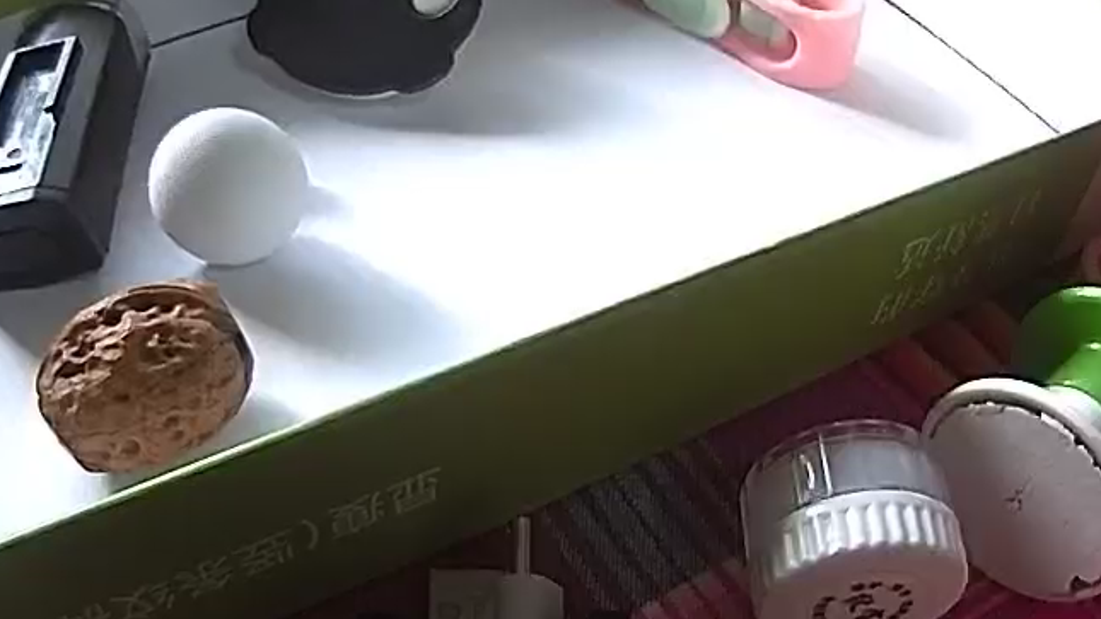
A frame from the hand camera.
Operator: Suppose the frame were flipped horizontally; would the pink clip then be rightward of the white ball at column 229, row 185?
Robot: No
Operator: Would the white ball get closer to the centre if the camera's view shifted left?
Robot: Yes
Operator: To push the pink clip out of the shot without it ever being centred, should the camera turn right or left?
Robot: Left
